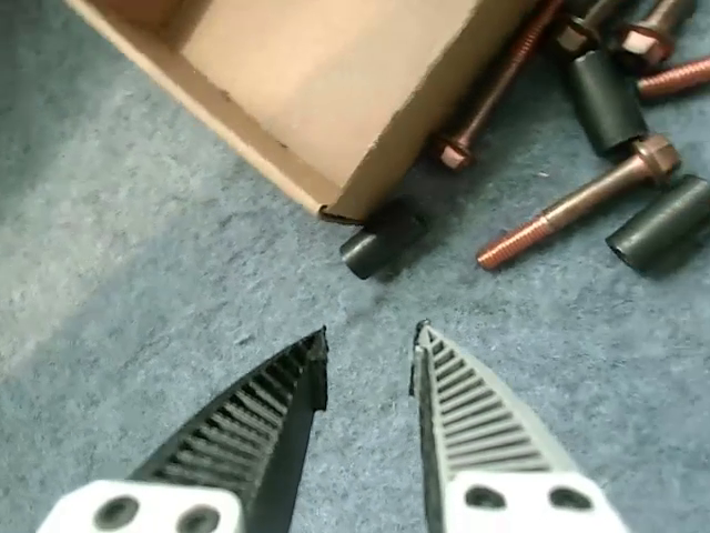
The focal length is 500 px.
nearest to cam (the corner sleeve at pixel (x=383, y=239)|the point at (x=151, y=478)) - the point at (x=151, y=478)
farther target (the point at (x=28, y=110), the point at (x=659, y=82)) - the point at (x=28, y=110)
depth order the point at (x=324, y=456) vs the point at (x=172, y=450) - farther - the point at (x=324, y=456)
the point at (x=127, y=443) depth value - 268 millimeters
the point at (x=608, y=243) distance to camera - 177 millimeters
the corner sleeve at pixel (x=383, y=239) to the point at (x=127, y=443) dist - 182 millimeters
